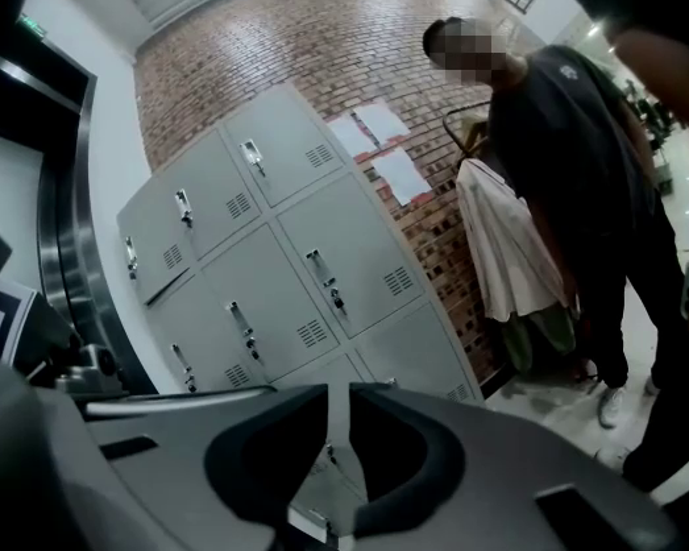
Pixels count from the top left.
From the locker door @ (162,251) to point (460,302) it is 134.0 cm.
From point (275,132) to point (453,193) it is 92.8 cm.
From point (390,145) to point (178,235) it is 107.2 cm.
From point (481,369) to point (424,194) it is 105.8 cm.
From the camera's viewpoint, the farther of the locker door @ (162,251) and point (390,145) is point (390,145).
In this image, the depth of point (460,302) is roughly 98.2 cm.
